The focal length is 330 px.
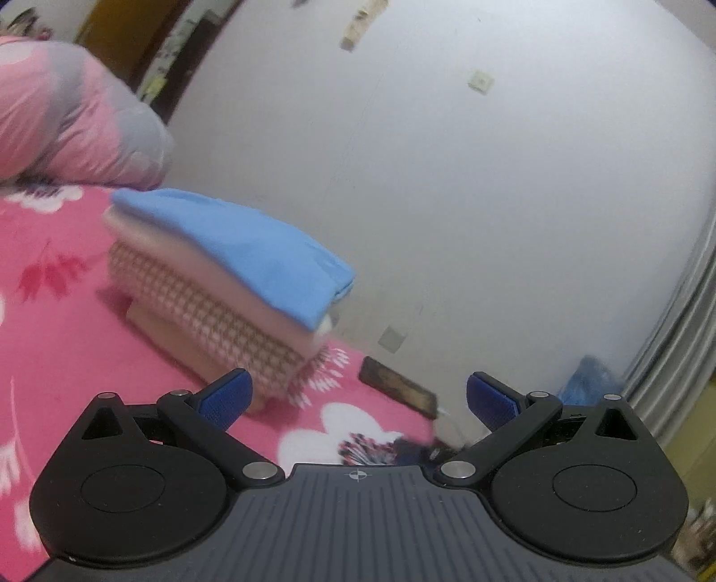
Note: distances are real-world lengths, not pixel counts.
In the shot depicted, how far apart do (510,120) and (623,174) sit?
19.96 inches

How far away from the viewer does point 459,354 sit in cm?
125.1

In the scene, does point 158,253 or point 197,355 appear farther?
point 197,355

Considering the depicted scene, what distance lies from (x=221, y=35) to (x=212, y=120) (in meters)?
0.57

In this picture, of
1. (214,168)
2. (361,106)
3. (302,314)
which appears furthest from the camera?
(214,168)

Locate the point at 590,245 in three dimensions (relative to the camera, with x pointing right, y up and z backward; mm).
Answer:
(868, 189, -1043)

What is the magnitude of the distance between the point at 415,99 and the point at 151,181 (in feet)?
3.25

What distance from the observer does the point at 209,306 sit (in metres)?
0.32

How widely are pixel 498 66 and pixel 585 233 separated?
73.9 centimetres

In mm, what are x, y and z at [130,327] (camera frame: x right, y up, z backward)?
(-286, -40, -348)

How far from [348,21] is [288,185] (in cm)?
84.0

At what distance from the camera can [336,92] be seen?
4.021ft

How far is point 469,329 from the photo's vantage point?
1.23 m

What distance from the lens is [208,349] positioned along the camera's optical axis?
32.4cm

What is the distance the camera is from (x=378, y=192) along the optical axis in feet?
4.08

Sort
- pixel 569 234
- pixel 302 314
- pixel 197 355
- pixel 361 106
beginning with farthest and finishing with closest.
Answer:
1. pixel 361 106
2. pixel 569 234
3. pixel 197 355
4. pixel 302 314

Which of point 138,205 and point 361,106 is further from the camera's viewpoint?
point 361,106

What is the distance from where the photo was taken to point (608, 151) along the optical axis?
0.95 meters

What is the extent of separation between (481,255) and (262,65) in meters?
1.33

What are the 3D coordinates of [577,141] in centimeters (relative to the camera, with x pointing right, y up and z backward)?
(82.9, 58.7, -99.0)

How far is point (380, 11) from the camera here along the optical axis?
3.608 feet

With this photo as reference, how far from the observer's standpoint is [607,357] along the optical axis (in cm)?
107.4

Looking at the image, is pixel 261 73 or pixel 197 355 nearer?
pixel 197 355
